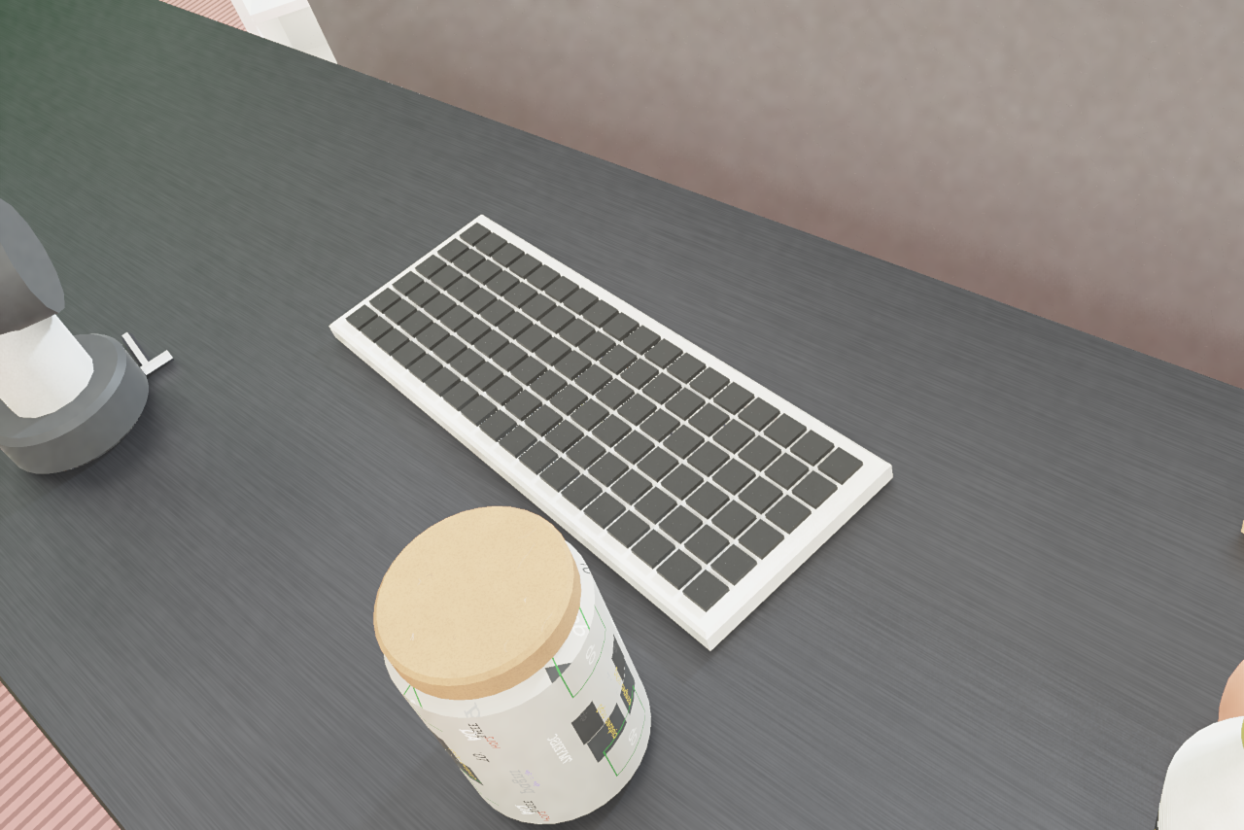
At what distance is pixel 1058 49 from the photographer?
85.3 cm

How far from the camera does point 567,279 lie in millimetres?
736

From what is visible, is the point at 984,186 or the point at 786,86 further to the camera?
the point at 786,86

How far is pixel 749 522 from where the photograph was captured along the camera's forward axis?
58.2 cm

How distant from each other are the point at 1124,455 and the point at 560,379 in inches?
11.84

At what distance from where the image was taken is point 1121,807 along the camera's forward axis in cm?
46.8

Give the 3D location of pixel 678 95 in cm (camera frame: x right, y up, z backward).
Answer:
(5.7, 32.2, -119.6)

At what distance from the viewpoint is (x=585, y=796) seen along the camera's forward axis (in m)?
0.503

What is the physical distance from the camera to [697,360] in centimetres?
66.3

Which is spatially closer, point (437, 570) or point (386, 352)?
point (437, 570)

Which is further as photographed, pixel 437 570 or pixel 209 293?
pixel 209 293

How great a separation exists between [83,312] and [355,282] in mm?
221

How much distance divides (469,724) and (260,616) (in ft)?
0.772

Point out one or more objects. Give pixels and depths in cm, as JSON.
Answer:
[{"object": "keyboard", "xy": [614, 425], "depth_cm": 64.5}]

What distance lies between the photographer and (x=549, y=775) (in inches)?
18.99

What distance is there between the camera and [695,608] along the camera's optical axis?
559 mm

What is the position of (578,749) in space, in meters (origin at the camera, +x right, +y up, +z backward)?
(-0.017, -0.135, -0.479)

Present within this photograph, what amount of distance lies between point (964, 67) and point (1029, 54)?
0.060m
